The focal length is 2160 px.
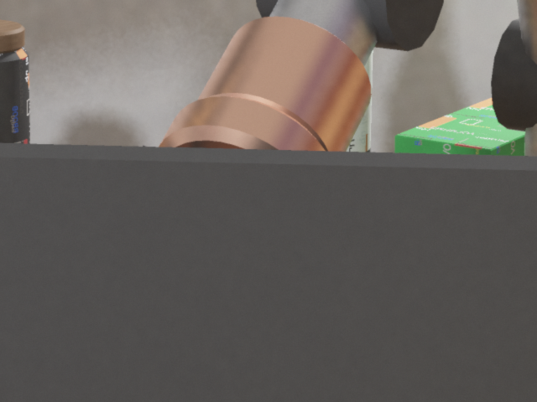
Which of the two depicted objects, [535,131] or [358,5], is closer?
[358,5]

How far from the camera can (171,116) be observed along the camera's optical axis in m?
1.802

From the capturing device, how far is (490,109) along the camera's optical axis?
150.6 centimetres

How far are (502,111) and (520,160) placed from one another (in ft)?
1.818

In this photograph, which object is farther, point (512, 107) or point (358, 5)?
point (512, 107)

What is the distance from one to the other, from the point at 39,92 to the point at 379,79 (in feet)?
0.929

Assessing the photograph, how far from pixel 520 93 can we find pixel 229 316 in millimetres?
563

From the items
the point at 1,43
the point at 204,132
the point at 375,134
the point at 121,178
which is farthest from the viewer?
the point at 375,134

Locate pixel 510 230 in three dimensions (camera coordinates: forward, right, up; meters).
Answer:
(0.734, 0.082, -0.010)

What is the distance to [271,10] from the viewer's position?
1078 mm

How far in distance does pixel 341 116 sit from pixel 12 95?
0.542m

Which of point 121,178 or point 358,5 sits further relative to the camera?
point 358,5

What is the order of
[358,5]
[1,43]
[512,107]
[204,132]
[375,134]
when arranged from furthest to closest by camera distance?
1. [375,134]
2. [1,43]
3. [512,107]
4. [358,5]
5. [204,132]

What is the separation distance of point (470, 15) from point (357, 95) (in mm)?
768

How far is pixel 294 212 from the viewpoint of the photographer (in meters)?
0.737

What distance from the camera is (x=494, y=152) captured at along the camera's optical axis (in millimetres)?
1398

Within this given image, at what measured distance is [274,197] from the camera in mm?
736

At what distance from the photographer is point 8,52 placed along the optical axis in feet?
4.904

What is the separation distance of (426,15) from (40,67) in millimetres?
766

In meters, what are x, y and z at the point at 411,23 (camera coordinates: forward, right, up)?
(1.067, 0.071, 0.088)

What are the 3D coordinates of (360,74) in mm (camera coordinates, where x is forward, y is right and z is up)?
(1016, 43, 60)

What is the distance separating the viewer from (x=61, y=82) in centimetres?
180.0

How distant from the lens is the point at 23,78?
1.506m
